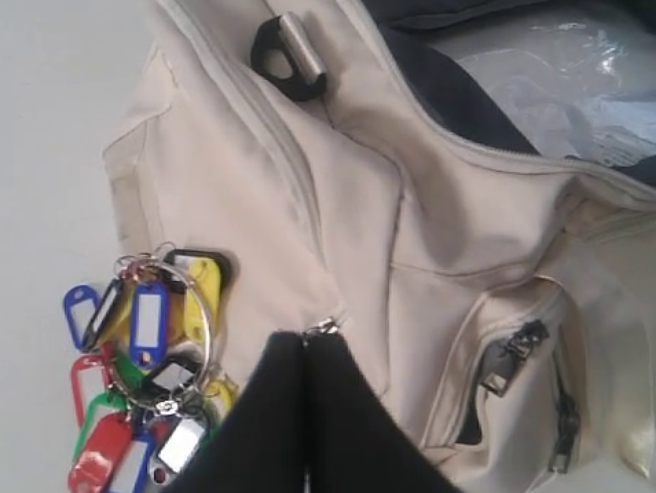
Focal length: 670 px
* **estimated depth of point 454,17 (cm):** 44.1
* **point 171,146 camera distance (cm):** 44.4
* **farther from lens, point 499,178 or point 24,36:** point 24,36
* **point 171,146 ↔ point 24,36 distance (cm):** 23.7
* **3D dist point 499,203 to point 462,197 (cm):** 1.5
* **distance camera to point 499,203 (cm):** 27.4
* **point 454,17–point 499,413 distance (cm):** 26.6
